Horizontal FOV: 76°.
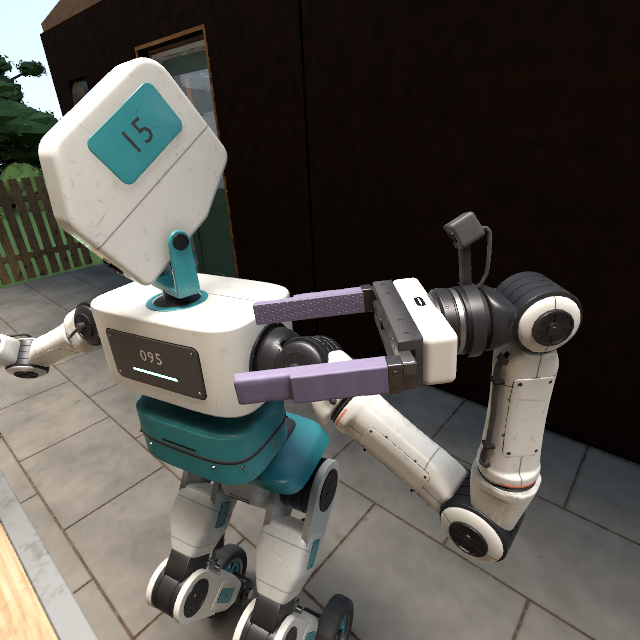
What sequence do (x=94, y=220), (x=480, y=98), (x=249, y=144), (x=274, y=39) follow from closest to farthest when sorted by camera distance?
(x=94, y=220), (x=480, y=98), (x=274, y=39), (x=249, y=144)

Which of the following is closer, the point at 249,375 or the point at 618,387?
the point at 249,375

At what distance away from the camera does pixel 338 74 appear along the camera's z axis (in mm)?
2120

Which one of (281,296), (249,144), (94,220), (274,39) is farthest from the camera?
(249,144)

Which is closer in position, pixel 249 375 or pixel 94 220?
pixel 249 375

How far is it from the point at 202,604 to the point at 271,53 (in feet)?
8.625

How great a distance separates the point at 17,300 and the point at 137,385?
171.54 inches

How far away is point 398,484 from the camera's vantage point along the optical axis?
1.772 metres

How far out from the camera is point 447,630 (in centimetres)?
125.2

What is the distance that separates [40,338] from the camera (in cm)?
91.6

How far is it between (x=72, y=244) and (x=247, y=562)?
15.452 ft

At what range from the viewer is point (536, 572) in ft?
4.596

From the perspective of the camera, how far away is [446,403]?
227.2cm

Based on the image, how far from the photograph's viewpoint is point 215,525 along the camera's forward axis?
101.1 cm

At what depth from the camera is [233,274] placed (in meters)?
3.689

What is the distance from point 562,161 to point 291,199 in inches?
61.43

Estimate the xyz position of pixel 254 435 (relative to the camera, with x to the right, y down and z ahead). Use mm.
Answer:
(-116, 205, 720)

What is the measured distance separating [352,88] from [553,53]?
0.936 metres

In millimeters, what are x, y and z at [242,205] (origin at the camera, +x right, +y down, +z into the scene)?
(-574, -848, 3001)

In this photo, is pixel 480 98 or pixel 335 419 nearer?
pixel 335 419

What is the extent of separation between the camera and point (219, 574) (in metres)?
1.113

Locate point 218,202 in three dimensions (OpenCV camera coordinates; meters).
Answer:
(-0.862, -0.998, 3.441)

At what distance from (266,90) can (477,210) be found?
150.3 centimetres
